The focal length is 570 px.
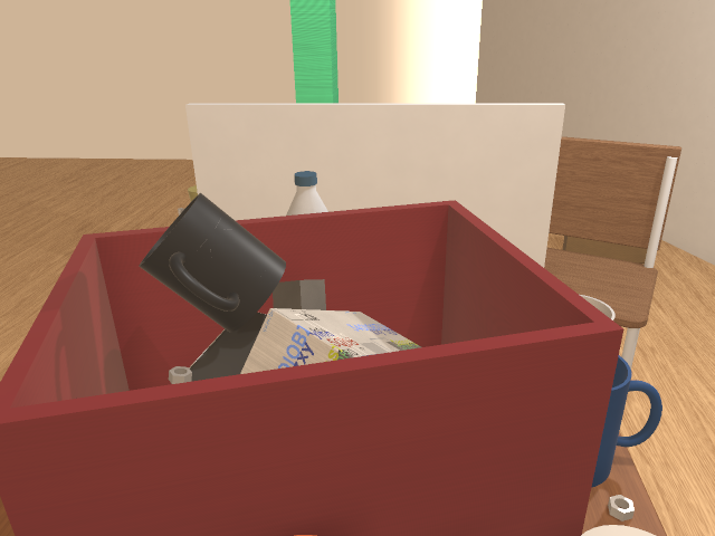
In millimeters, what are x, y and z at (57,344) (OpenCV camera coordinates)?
(-219, 56, 415)

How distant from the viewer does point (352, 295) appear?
65.8 cm

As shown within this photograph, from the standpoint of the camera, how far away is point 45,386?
0.381m

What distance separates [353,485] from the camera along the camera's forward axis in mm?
389

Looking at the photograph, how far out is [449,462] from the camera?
40.1cm

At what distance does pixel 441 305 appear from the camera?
693 mm

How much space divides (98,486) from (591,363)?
32.8 cm

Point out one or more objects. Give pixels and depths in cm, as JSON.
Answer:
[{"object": "nut", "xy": [619, 511], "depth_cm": 50.8}, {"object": "block", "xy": [301, 295], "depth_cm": 55.5}, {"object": "mug", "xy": [215, 264], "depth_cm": 47.7}]

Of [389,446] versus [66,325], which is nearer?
[389,446]

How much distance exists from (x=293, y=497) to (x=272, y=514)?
0.019 metres

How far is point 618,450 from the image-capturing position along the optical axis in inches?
23.27

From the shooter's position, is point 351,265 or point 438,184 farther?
point 438,184

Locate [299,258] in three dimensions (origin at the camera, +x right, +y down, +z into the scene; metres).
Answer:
(-0.063, -0.010, 0.624)

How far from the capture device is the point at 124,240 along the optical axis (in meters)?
0.572

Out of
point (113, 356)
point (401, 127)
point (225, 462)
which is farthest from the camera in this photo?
point (401, 127)

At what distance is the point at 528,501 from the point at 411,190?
0.675m

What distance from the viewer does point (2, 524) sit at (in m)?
0.519

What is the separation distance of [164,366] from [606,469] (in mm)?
472
